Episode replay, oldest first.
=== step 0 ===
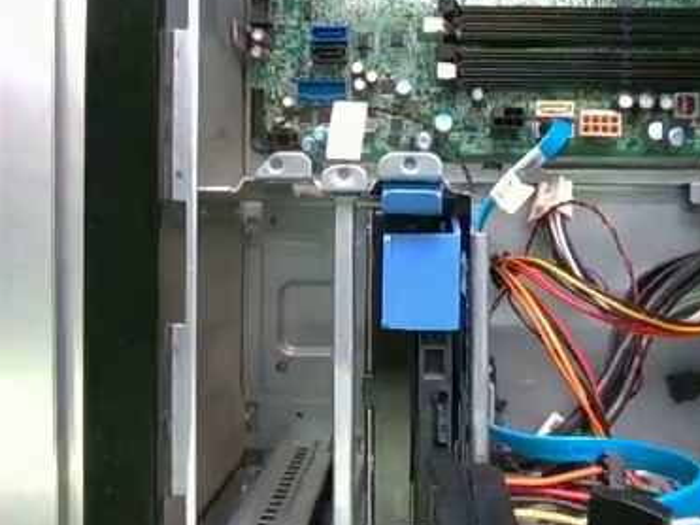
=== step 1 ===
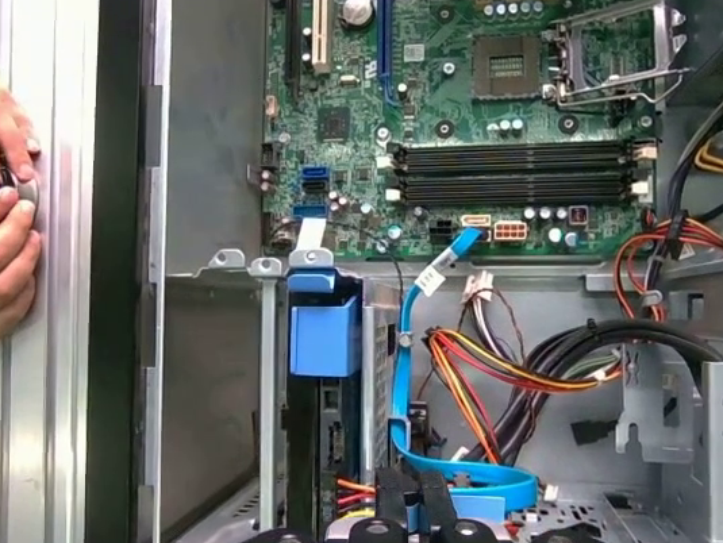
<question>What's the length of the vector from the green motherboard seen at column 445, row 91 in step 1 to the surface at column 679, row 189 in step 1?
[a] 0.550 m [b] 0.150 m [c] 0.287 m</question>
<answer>b</answer>
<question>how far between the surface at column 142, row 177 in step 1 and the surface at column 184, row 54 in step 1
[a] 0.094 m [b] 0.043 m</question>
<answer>a</answer>
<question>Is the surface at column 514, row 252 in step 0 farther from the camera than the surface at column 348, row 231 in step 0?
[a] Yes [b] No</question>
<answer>a</answer>
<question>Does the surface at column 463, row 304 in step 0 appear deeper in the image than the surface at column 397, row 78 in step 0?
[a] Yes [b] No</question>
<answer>b</answer>
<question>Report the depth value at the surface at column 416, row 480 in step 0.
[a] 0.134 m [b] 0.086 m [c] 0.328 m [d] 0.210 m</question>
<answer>d</answer>
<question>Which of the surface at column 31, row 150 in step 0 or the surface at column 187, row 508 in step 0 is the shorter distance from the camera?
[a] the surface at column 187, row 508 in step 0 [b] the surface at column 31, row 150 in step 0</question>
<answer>a</answer>
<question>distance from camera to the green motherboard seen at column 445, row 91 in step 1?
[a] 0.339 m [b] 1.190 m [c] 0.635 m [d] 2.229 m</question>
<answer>a</answer>
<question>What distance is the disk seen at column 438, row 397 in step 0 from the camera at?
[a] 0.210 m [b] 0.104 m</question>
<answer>a</answer>
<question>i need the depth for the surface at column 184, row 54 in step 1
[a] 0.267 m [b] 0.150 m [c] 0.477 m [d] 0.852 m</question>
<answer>a</answer>
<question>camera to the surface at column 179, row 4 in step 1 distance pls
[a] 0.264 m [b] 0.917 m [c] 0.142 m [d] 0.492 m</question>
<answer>a</answer>
